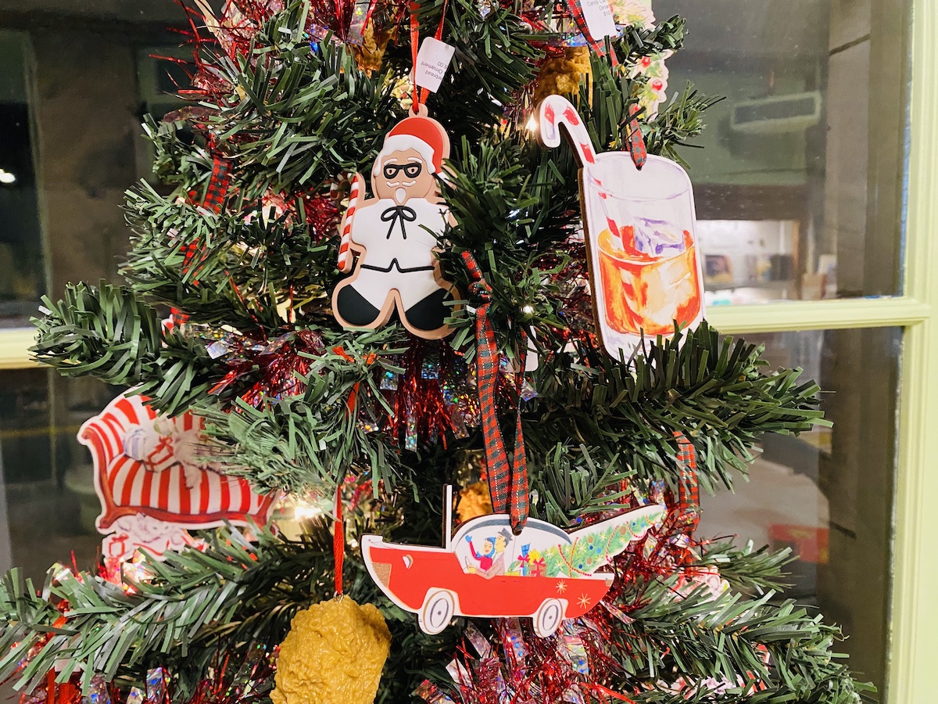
bigger (the plaid ribbon located at column 488, row 378 or the gingerbread santa ornament located at column 398, row 235) - The plaid ribbon
the cocktail glass ornament located at column 633, row 236 max extent - 11 centimetres
approx. length of the red station wagon ornament located at column 505, row 569 - 12 centimetres
the cocktail glass ornament located at column 633, row 236 range from camera - 37 centimetres
